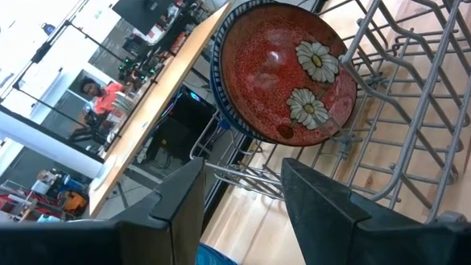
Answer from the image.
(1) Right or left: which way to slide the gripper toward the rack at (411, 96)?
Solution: The rack at (411, 96)? right.
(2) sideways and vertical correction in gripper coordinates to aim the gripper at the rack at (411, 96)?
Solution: Move 0.231 m to the right and 0.024 m down.
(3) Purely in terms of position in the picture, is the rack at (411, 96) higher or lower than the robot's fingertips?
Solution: The rack at (411, 96) is higher in the picture.
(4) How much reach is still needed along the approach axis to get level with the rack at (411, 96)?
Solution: The rack at (411, 96) is 0.222 m ahead.
